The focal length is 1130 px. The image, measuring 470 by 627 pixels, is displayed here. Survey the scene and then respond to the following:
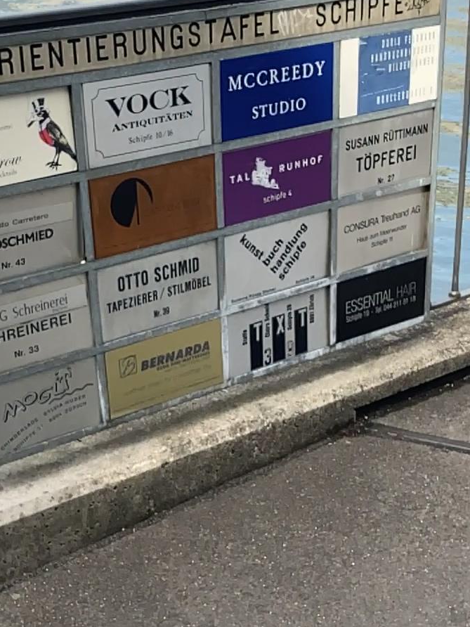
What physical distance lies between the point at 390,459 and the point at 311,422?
224mm

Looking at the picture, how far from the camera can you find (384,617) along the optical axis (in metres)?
2.31

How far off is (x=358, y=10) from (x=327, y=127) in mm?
279

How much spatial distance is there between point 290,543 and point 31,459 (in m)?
0.62

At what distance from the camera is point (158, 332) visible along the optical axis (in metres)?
2.64

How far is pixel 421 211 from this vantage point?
306 cm

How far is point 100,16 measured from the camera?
2346 mm

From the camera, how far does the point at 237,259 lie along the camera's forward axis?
2.72m

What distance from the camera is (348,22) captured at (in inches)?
107

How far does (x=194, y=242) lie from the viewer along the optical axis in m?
2.64

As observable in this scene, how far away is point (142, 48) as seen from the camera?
7.88ft

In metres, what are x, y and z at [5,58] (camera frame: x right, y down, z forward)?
(-0.45, -0.50, 2.23)

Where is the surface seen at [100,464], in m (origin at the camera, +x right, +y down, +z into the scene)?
(-0.32, 0.36, 2.64)

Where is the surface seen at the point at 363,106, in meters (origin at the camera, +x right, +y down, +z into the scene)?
(0.32, -0.51, 2.81)

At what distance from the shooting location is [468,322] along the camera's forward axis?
330 centimetres
